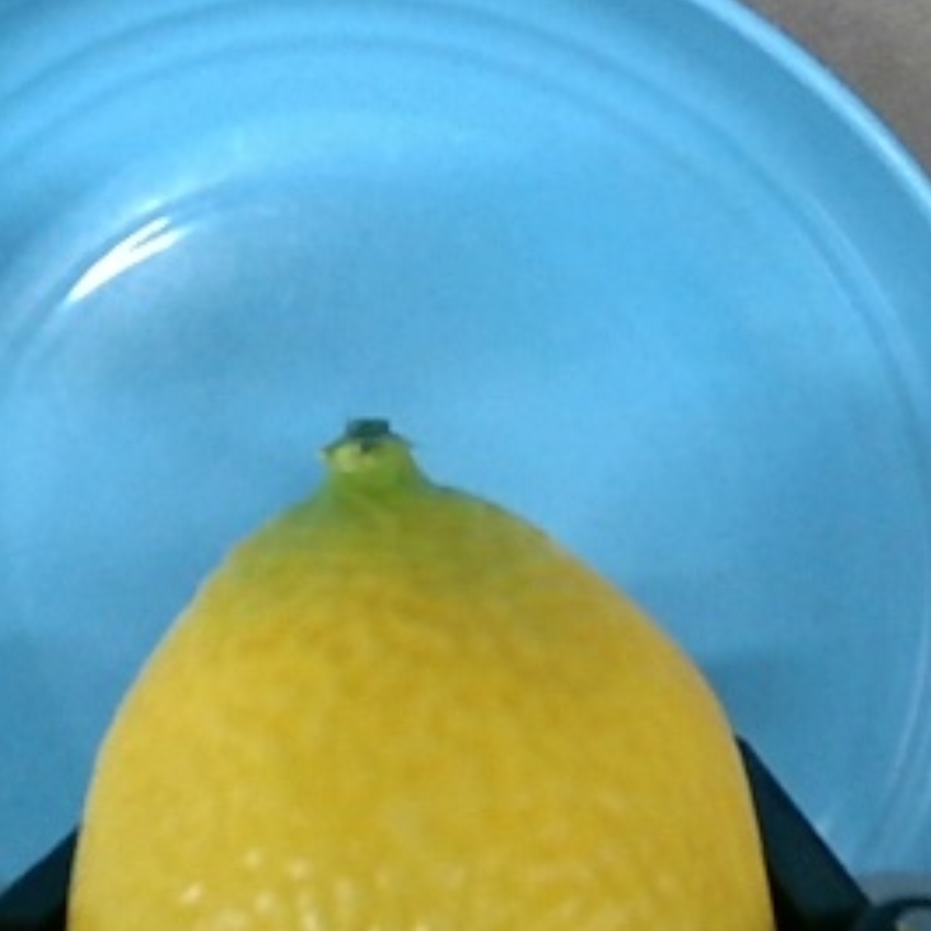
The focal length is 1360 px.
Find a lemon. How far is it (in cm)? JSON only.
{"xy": [421, 845], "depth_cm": 9.5}
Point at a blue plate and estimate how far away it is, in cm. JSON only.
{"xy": [218, 169], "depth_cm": 19.1}
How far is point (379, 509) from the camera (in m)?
0.123
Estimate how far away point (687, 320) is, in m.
0.187
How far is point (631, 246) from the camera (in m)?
0.186
